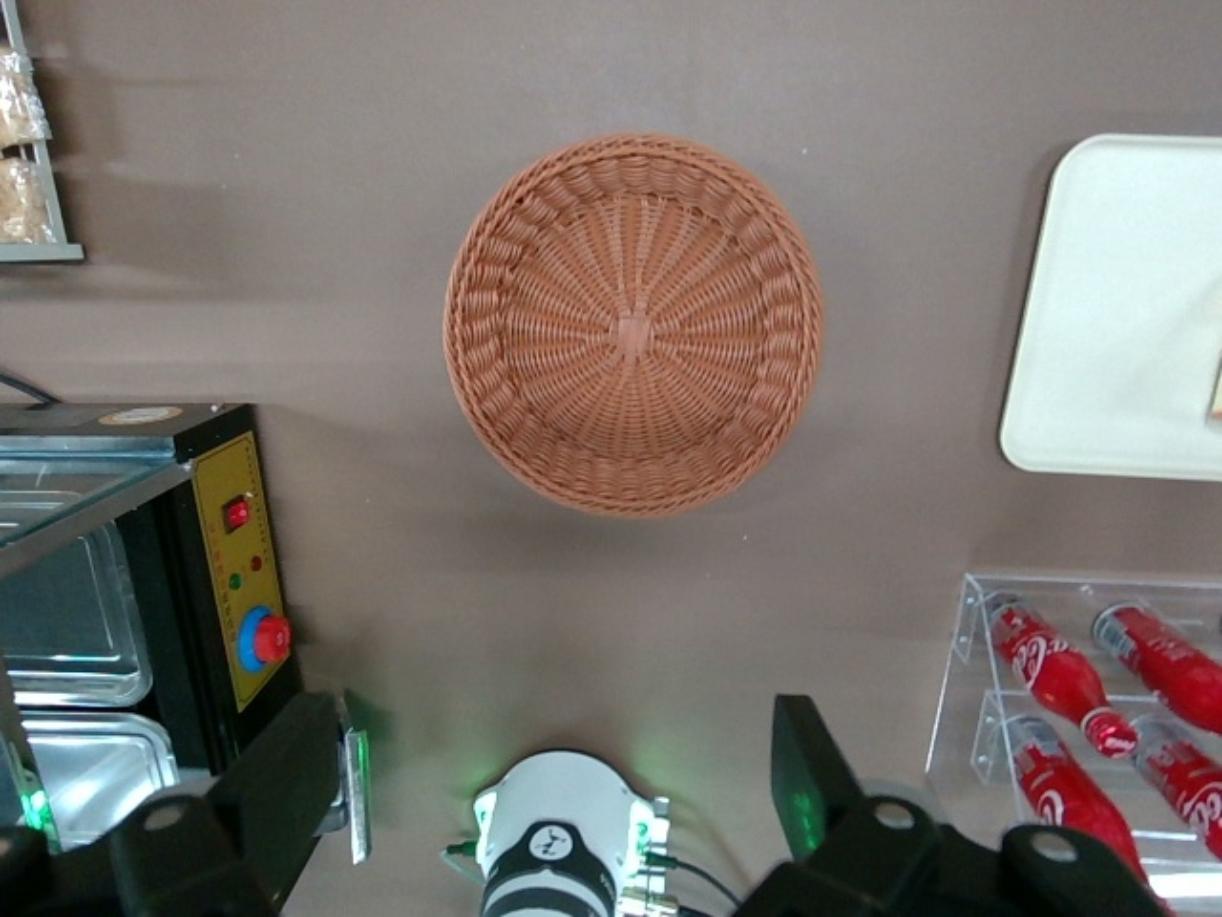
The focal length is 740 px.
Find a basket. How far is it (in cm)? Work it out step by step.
Position in the image: (634, 304)
Endpoints: (632, 134), (632, 514)
Size in pixels = 514 - 134 = 380 px
True size: about 29.1 cm
Depth = focal length * true size / size in pixels = 740 * 29.1 / 380 = 56.7 cm
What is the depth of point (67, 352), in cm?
66.6
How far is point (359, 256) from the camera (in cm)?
62.4
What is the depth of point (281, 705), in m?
0.715
